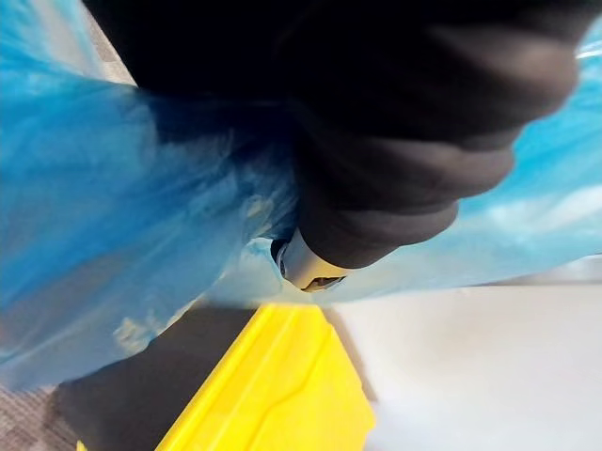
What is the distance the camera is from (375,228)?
0.231 ft

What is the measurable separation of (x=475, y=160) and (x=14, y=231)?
147 millimetres

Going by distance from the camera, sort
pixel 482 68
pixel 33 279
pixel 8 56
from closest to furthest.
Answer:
pixel 482 68 → pixel 8 56 → pixel 33 279

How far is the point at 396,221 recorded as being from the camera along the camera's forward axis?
0.227ft

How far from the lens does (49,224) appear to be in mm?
105

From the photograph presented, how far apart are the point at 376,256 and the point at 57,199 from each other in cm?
11.4

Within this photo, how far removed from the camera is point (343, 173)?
0.211 ft

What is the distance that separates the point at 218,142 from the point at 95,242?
66 millimetres

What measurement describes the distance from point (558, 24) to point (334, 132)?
0.122ft

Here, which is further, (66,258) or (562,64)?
(66,258)

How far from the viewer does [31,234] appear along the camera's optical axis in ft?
0.34

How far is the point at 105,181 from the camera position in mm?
103

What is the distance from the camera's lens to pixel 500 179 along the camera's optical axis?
6.3 centimetres

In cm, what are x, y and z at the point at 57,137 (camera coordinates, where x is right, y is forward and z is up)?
(-8.1, 9.2, 3.2)

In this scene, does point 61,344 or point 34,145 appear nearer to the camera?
point 34,145

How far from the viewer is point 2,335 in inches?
4.88

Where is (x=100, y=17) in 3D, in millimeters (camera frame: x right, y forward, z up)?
(-47, 64, 50)

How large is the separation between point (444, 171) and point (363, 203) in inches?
0.72

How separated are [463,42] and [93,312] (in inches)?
6.39

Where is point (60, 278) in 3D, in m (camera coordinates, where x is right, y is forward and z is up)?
(-0.102, 0.118, -0.018)

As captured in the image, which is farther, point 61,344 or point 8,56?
point 61,344

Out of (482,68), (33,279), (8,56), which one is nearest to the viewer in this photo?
(482,68)

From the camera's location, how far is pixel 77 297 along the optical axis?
0.12 metres
